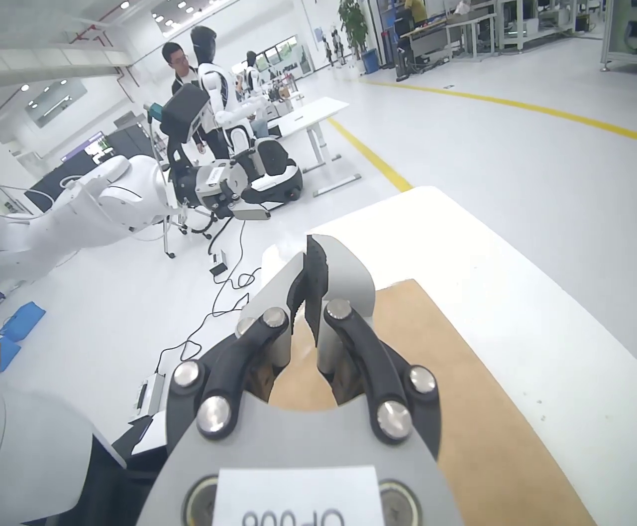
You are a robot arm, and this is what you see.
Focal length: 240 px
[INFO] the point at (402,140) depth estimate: 2.37 m.
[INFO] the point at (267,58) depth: 5.48 m.
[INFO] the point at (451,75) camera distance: 3.23 m.
